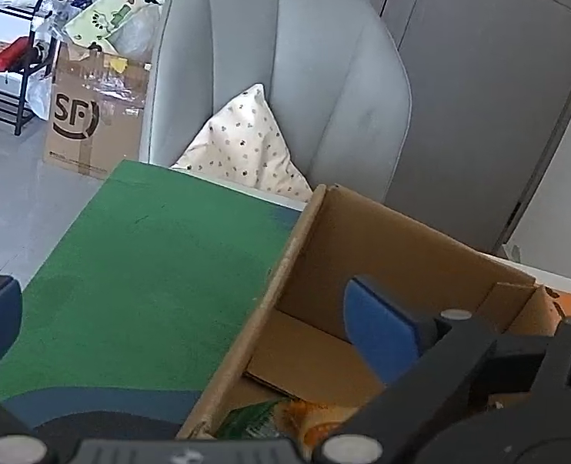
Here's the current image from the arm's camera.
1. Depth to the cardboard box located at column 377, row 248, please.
Looks like 34.3 cm.
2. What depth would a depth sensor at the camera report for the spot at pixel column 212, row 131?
Roughly 78.9 cm from the viewpoint.
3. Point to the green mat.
column 146, row 262
